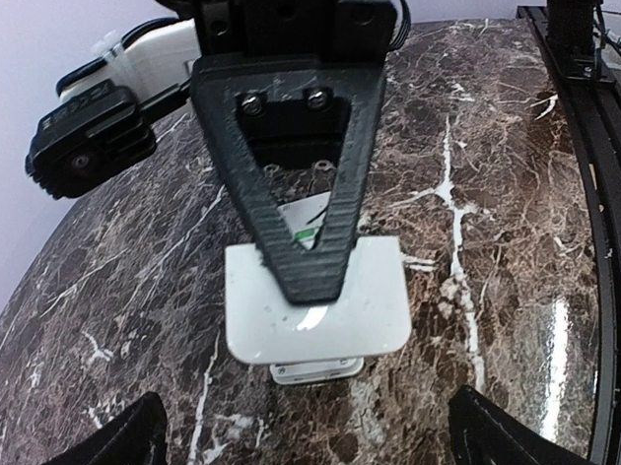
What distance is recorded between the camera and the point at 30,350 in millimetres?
296

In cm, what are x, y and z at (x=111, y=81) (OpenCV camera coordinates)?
(-7.7, -5.9, 10.7)

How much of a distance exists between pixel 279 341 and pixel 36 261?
1.845 feet

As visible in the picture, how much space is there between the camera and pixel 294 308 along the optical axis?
0.306 ft

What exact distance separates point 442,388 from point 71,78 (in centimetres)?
22.7

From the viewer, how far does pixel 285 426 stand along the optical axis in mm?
172

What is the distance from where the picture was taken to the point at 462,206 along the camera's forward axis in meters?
0.226

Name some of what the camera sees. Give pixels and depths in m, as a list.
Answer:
- flat white cover [374, 301]: 0.094 m

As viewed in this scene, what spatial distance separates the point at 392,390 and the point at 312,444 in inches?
4.48

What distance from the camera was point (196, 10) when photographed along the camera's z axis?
92 mm

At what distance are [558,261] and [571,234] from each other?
2.5 centimetres

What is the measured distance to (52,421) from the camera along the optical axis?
8.66 inches

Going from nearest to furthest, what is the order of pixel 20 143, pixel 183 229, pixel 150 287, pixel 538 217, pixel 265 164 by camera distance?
pixel 265 164, pixel 538 217, pixel 150 287, pixel 183 229, pixel 20 143

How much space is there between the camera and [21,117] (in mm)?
417

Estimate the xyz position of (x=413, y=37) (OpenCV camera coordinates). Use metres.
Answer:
(0.160, -0.299, 0.446)

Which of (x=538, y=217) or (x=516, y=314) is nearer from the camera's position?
(x=516, y=314)

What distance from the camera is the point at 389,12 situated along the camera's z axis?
8.7cm

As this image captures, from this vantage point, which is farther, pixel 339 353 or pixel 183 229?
pixel 183 229
